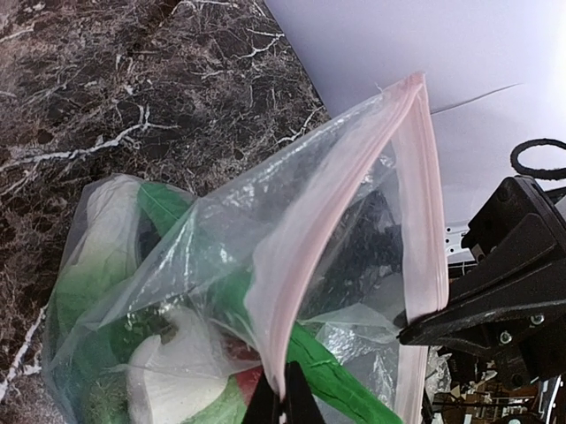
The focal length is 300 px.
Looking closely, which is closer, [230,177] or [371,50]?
[230,177]

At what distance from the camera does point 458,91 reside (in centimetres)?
50.7

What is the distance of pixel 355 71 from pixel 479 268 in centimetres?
60.6

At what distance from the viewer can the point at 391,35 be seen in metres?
0.513

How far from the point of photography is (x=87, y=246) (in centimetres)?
17.9

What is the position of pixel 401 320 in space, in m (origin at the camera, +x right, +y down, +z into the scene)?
(0.045, 0.039, 0.098)

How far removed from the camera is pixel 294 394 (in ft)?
0.231

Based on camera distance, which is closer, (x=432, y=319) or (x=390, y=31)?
(x=432, y=319)

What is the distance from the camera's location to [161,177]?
0.315 metres

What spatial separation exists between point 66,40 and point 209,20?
0.779 feet

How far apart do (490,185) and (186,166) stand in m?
0.635

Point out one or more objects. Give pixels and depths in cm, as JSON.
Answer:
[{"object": "pinkish zipper", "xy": [416, 177], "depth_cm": 9.0}]

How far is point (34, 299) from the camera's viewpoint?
0.648ft

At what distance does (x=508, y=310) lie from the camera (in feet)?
0.273

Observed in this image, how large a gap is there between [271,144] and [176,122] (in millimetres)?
165

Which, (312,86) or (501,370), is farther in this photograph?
(312,86)

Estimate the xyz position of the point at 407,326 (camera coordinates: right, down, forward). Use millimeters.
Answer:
(47, 40, 96)

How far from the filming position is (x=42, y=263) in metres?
0.209
